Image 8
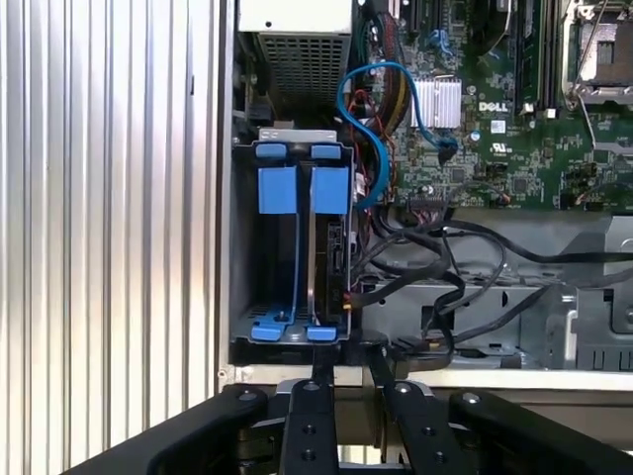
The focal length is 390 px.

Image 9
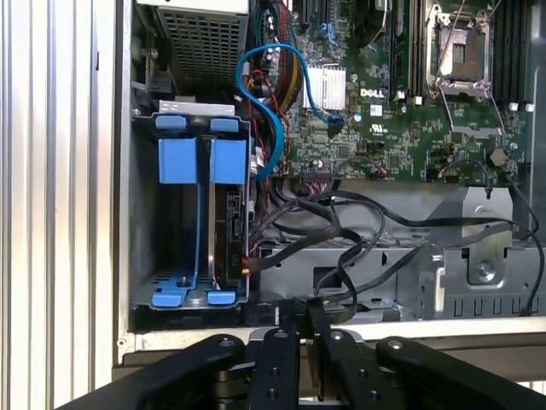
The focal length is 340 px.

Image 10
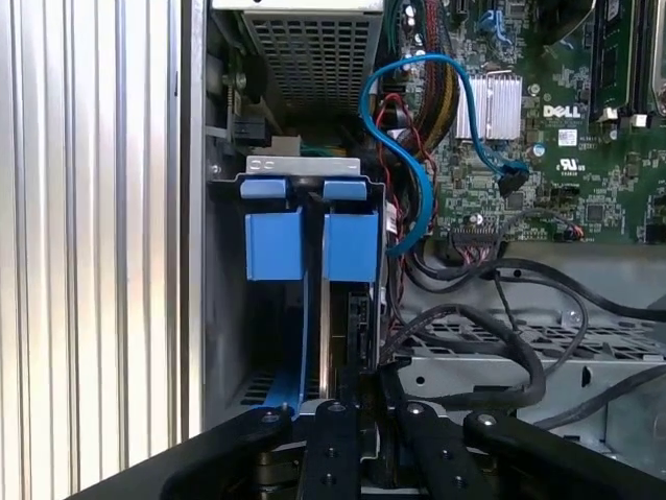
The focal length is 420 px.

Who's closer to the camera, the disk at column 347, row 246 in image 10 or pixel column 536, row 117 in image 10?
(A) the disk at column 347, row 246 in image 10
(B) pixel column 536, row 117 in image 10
A
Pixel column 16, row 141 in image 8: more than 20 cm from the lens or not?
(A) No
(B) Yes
B
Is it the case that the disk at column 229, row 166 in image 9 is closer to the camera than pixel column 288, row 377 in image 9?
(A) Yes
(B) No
B
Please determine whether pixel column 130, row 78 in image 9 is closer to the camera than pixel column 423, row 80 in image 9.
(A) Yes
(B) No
A
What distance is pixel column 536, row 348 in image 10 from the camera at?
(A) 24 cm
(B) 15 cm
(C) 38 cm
A
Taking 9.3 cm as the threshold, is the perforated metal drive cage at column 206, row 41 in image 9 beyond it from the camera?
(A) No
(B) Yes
B
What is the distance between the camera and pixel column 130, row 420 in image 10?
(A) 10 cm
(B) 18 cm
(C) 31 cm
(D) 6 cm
C
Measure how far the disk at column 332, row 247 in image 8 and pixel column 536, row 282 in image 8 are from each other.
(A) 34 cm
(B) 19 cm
B
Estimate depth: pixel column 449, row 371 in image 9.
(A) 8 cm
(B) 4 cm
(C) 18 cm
A
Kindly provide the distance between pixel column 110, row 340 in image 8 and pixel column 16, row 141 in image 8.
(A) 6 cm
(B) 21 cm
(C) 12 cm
B
